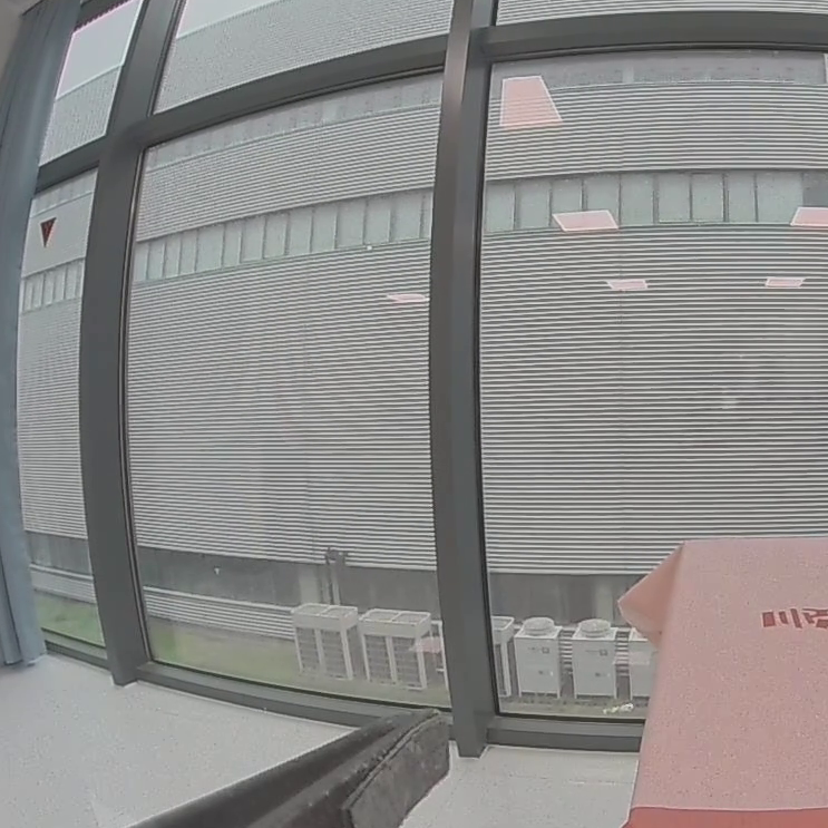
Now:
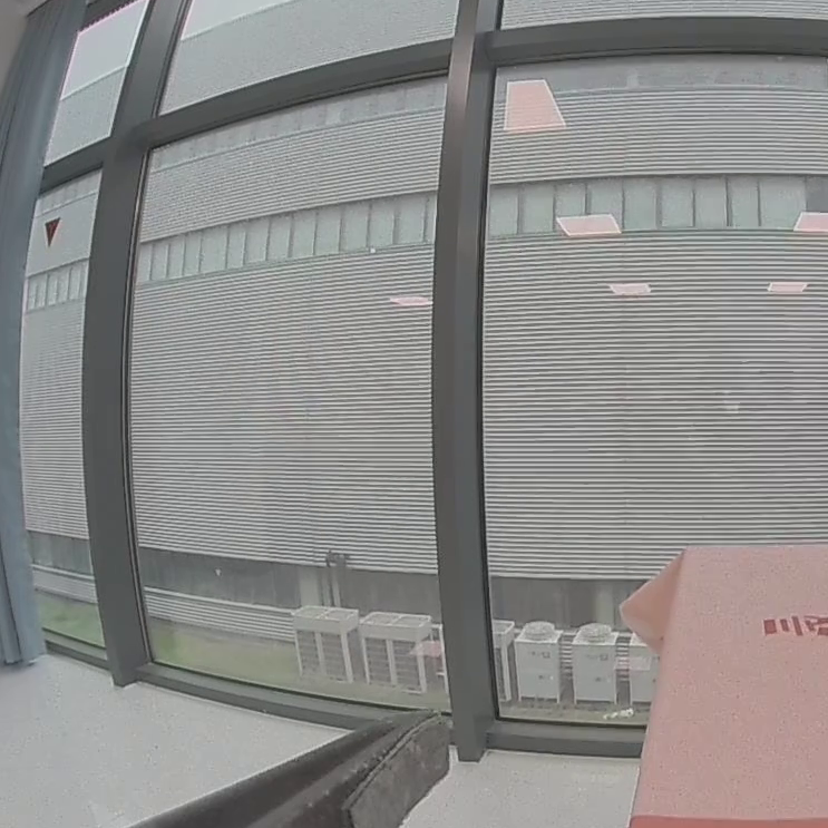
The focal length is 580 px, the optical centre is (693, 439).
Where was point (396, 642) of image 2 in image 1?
[395, 639]
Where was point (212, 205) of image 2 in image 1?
[209, 203]
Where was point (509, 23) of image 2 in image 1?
[504, 20]
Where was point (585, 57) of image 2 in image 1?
[581, 53]
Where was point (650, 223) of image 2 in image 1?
[647, 219]
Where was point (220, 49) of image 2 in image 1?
[215, 47]
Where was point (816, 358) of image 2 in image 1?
[813, 352]
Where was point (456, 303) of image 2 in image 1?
[453, 300]
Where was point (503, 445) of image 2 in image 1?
[501, 442]
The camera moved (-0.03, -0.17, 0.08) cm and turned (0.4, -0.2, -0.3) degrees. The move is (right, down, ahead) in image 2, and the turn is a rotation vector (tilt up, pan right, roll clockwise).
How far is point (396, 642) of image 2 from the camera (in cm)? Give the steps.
In image 1: (395, 639)
Lens distortion: too large to triangulate
Estimated depth ≈ 157.0 cm
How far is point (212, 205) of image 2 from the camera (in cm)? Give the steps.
In image 1: (209, 203)
Lens distortion: too large to triangulate
Estimated depth ≈ 153.1 cm
